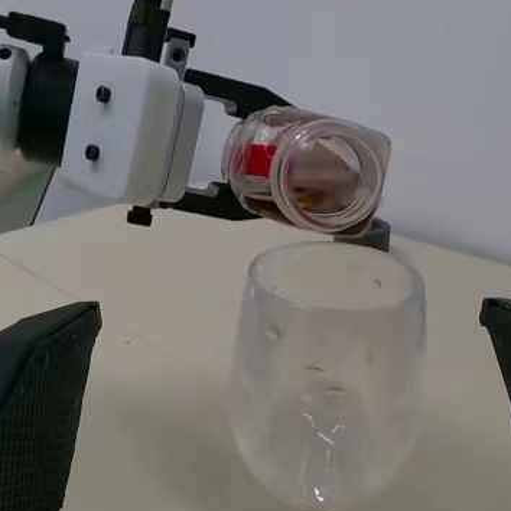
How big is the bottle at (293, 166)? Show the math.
Actual size ≈ 6.6 cm
Edges: (226, 148), (382, 190)
Apparent size = √((382 − 226)² + (190 − 148)²) = 162 px
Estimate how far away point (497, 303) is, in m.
0.10
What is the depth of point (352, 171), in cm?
20.9
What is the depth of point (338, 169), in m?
0.21
